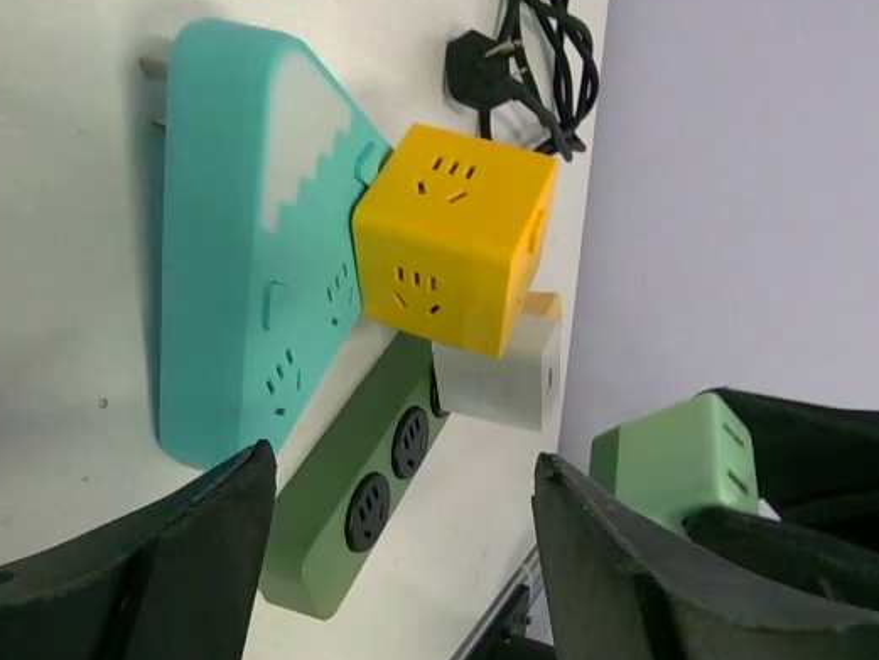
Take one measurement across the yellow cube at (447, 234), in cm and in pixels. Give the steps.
Real size ≈ 7.7 cm
Edge pixels: (420, 336), (474, 137)
Size in the image = √((474 − 420)² + (336 − 137)²) = 206 px
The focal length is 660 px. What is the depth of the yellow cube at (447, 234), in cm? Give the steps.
Distance = focal length × real size ÷ size in the image = 660 × 7.7 ÷ 206 = 24.7 cm
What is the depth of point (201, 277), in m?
0.187
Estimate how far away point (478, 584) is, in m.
0.572
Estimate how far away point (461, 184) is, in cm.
23.3
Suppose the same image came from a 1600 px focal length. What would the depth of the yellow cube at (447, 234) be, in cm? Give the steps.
Distance = focal length × real size ÷ size in the image = 1600 × 7.7 ÷ 206 = 59.8 cm
